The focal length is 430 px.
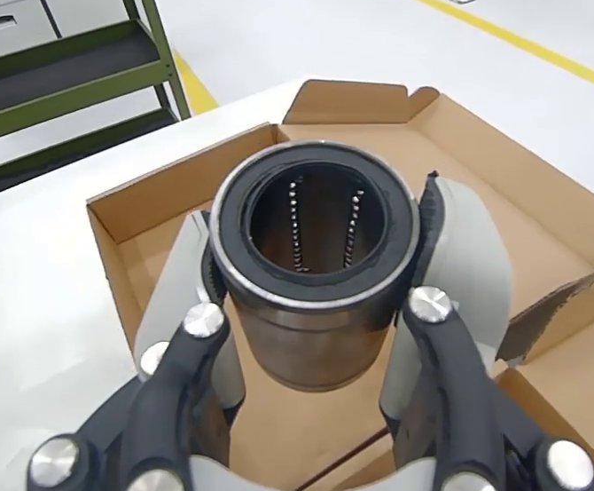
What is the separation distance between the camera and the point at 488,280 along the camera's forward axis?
9.6 cm

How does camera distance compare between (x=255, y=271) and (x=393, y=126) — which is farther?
(x=393, y=126)

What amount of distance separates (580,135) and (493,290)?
1.58m

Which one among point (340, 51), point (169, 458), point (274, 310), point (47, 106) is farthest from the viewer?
point (340, 51)

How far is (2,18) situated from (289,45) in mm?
1137

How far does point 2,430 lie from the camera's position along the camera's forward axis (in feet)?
1.21

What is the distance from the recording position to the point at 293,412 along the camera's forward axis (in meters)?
0.34

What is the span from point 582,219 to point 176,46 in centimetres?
211.2

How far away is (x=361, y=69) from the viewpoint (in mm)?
1741

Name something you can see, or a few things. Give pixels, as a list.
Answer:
- steel cylindrical bearing (315, 268)

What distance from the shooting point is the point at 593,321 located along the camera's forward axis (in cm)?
30.0

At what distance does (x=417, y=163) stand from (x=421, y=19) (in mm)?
1904

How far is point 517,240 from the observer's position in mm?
395

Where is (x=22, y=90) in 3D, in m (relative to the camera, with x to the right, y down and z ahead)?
(-0.707, -0.396, 1.087)

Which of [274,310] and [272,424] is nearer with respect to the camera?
[274,310]

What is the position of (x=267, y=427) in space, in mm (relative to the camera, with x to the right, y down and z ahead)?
(-24, 136, 332)

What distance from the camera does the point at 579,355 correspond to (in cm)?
27.7

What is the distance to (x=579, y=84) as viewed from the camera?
1.51 m
